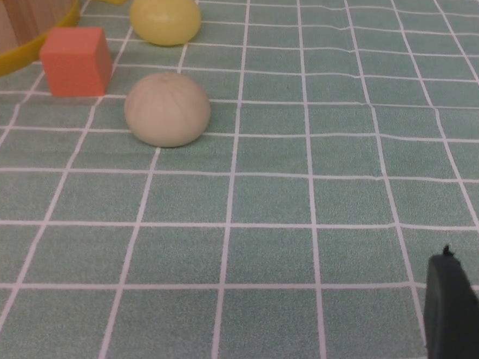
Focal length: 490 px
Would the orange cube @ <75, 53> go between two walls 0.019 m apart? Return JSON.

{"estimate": false}

